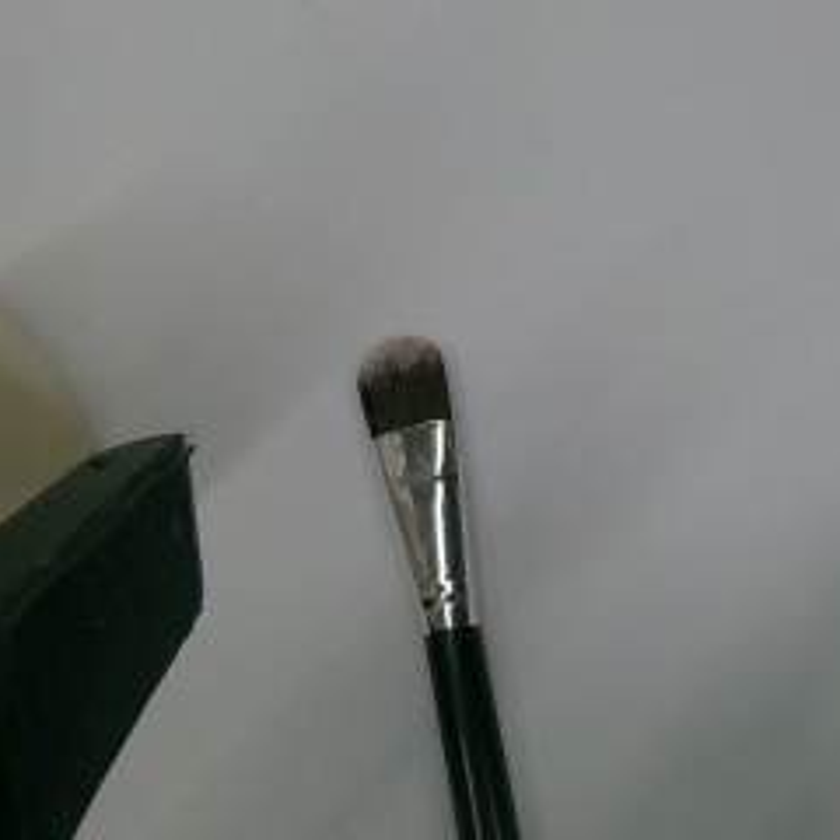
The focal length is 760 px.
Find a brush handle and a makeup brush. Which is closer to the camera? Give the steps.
Brush handle: pixel (453, 645), depth ≈ 15.6 cm
Makeup brush: pixel (400, 376), depth ≈ 17.6 cm
Depths: 15.6 < 17.6
Closer: brush handle
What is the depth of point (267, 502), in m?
0.177
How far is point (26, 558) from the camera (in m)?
0.066
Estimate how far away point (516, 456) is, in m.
0.174
